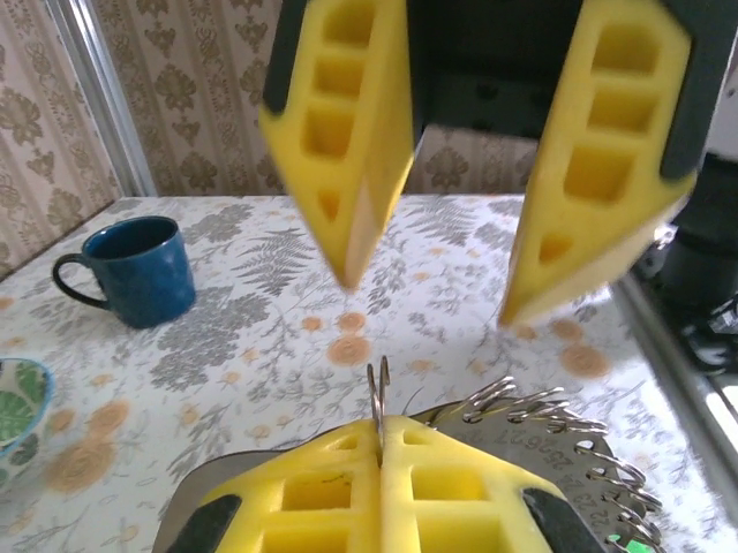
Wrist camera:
Operator: Would someone who claims the leaf-patterned bowl at 27,380 lies left of the image centre be mistaken?
Robot: no
Operator: With 12 o'clock as straight ahead, which is closer to the direction of the leaf-patterned bowl at 27,380 for a viewer at the camera looking where it looks: 3 o'clock or 9 o'clock?
Robot: 9 o'clock
